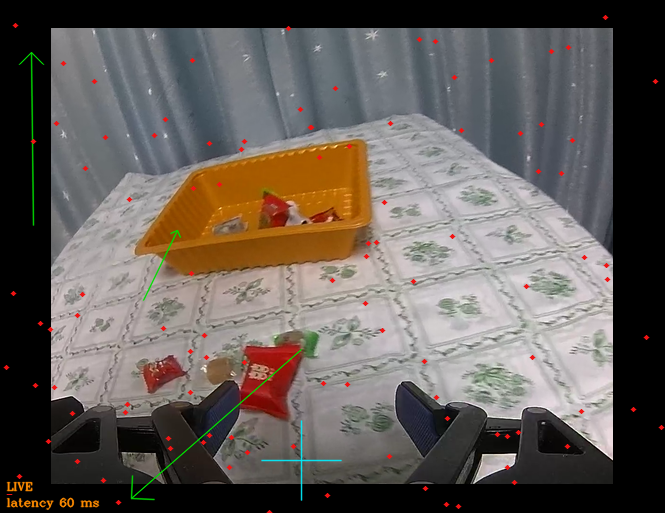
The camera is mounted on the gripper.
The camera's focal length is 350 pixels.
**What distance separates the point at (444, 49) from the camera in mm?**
796

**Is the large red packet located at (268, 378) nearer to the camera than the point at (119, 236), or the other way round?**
large red packet located at (268, 378)

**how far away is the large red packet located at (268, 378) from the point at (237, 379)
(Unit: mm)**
48

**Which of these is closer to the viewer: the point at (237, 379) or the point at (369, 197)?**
point at (237, 379)

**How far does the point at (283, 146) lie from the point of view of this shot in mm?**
772

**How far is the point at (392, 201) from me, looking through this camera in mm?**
469

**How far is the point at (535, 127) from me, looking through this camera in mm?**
826

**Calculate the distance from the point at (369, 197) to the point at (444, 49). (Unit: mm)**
710

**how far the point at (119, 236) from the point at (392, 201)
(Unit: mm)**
482

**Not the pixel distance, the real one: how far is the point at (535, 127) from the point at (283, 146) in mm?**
676

